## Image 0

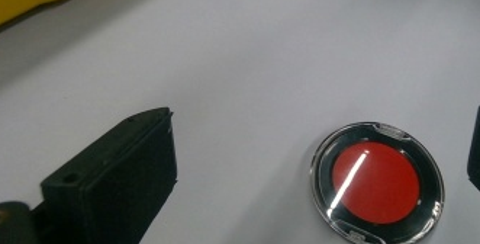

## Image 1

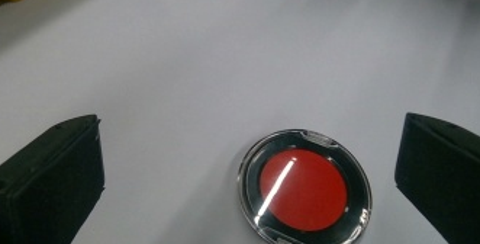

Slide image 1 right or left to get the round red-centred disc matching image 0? Right
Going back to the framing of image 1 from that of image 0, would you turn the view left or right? Right
